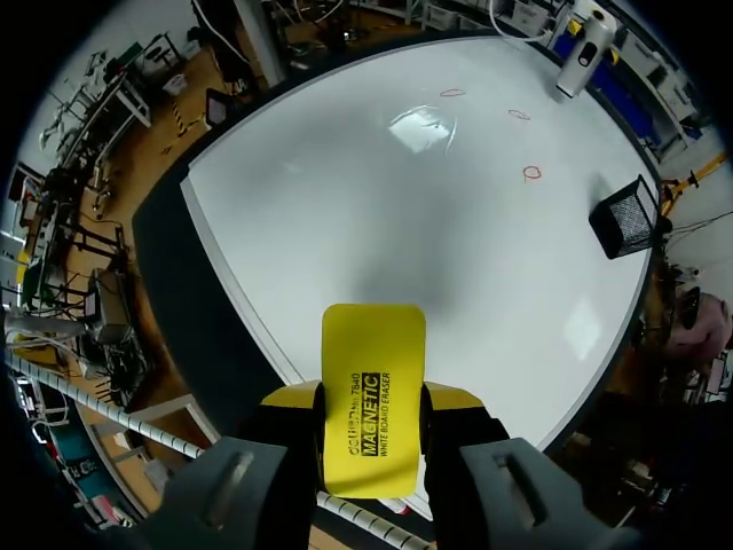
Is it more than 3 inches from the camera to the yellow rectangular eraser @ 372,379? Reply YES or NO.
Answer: YES.
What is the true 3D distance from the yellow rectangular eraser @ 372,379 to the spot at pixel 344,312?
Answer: 31 millimetres.
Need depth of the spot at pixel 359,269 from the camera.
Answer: 218 millimetres.
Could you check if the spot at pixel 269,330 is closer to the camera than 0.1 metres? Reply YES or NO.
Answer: NO.
